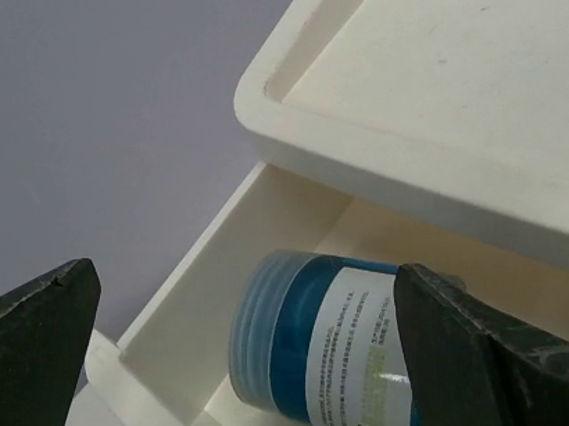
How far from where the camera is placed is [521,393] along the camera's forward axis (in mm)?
78

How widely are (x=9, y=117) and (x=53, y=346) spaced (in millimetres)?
284

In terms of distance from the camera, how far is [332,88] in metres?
0.221

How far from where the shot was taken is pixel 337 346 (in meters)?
0.168

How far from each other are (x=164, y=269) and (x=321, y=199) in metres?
0.278

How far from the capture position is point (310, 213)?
255mm

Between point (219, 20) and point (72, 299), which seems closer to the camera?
point (72, 299)

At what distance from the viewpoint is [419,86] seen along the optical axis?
0.669 ft

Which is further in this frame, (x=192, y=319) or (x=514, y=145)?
(x=192, y=319)

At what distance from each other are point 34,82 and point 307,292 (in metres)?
0.273

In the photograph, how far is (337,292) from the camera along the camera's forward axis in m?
0.177

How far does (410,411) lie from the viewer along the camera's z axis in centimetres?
16.0

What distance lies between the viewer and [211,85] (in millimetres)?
460

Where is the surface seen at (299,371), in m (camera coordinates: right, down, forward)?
(0.004, 0.050, 0.172)

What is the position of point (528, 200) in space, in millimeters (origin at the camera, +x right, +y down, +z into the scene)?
(66, -3, 150)

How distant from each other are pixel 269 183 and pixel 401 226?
0.071m

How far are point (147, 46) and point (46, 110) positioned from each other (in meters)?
0.090

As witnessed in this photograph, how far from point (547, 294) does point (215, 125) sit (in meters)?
0.330

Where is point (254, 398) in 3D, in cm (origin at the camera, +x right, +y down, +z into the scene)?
(-1.0, 6.5, 18.8)

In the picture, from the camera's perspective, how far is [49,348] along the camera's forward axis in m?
0.118

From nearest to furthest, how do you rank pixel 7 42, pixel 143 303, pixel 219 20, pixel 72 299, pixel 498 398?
pixel 498 398
pixel 72 299
pixel 7 42
pixel 219 20
pixel 143 303

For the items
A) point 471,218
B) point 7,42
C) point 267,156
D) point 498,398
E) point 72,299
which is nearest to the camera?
point 498,398

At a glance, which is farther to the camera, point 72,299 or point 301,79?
point 301,79
